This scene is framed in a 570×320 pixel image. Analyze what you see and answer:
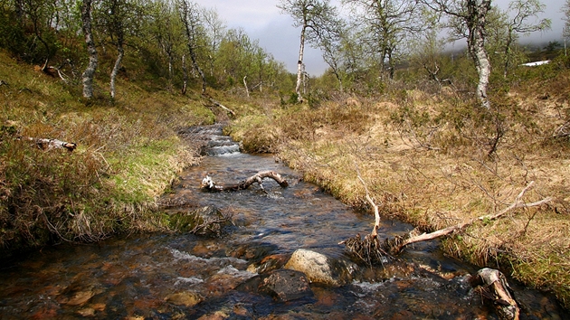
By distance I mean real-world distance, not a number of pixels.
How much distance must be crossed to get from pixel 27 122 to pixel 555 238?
10938 millimetres

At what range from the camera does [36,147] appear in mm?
5316

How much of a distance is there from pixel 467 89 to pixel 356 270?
13261mm

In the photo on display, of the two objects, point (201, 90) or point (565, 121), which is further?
point (201, 90)

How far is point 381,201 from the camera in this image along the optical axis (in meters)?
7.08

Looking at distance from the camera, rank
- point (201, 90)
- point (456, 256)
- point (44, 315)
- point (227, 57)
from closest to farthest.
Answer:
point (44, 315) < point (456, 256) < point (201, 90) < point (227, 57)

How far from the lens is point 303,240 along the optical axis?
5.66 m

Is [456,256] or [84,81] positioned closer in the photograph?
[456,256]

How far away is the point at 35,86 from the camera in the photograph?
1435 cm

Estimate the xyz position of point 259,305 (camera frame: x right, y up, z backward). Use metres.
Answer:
(-0.32, -1.81, -3.90)

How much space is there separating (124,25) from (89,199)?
1808 centimetres

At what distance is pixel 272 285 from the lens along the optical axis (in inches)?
167

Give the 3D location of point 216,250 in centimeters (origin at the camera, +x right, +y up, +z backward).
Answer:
(-116, -155, -535)

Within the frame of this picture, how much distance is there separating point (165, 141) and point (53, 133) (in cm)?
547

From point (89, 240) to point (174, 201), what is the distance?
2.00 meters

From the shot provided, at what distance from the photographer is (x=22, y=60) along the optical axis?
17.5 m

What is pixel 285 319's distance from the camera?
364cm

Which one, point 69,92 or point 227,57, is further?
point 227,57

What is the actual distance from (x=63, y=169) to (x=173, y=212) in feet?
6.91

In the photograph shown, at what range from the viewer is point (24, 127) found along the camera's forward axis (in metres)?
6.34

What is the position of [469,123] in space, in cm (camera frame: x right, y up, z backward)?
(558, 111, -952)

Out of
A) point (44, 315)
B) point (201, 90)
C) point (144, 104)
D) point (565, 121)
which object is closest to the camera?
point (44, 315)

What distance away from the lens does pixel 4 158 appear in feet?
15.1
